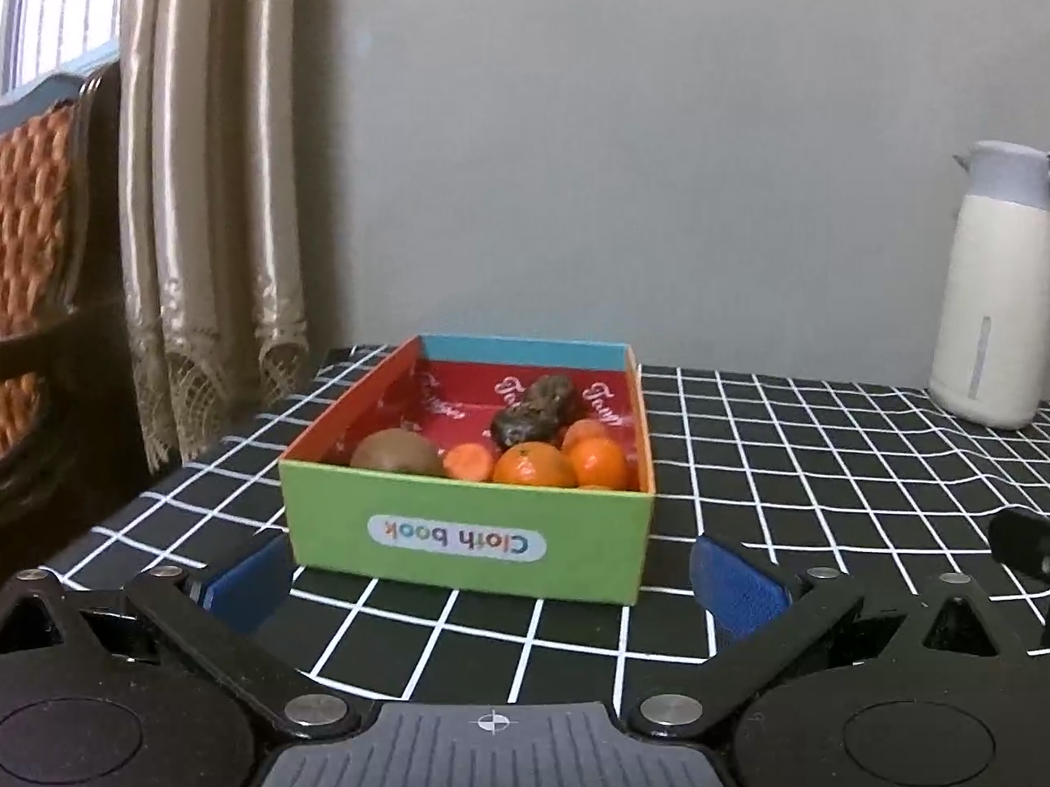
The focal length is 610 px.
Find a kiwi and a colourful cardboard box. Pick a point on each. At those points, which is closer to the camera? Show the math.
Kiwi: pixel (396, 454), depth ≈ 29.8 cm
Colourful cardboard box: pixel (471, 535), depth ≈ 24.5 cm
Depths: 24.5 < 29.8
Closer: colourful cardboard box
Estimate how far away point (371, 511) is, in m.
0.25
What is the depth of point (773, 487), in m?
0.35
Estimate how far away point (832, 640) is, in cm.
7.5
